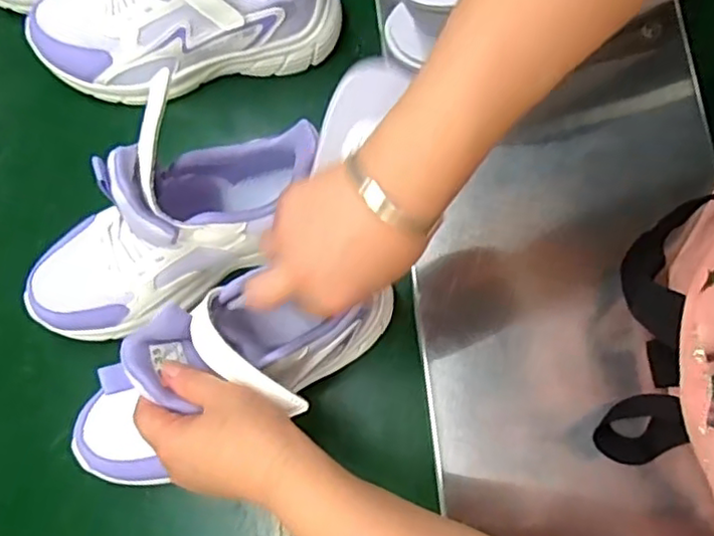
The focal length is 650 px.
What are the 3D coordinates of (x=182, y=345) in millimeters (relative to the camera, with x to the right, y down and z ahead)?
(-108, 49, 403)

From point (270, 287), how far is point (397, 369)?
191mm

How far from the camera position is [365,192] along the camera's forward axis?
1.035ft

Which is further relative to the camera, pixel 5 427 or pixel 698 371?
pixel 5 427

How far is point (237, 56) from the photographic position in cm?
53.7

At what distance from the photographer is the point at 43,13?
1.776 ft

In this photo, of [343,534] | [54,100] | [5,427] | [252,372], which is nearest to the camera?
[343,534]

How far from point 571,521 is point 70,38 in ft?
1.871

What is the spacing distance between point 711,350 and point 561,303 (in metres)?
0.392

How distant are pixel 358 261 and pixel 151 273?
0.189m

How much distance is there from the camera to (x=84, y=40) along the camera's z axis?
1.725 ft

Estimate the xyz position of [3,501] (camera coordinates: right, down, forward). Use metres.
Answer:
(-0.261, 0.174, 0.476)

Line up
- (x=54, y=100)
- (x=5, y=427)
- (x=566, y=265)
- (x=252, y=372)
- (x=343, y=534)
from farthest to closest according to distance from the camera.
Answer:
1. (x=566, y=265)
2. (x=54, y=100)
3. (x=5, y=427)
4. (x=252, y=372)
5. (x=343, y=534)

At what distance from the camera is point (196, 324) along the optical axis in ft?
1.307

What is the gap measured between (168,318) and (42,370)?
0.579 feet

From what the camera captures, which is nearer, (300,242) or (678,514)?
(300,242)

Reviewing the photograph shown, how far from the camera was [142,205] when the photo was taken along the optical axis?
392 mm

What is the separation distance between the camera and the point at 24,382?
50.3cm

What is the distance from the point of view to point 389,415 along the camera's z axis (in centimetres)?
49.8

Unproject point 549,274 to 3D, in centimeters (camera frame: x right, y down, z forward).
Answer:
(20.9, 0.8, 70.2)

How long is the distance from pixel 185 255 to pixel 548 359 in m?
0.383

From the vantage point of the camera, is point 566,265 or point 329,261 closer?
point 329,261

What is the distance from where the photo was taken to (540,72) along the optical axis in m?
0.305
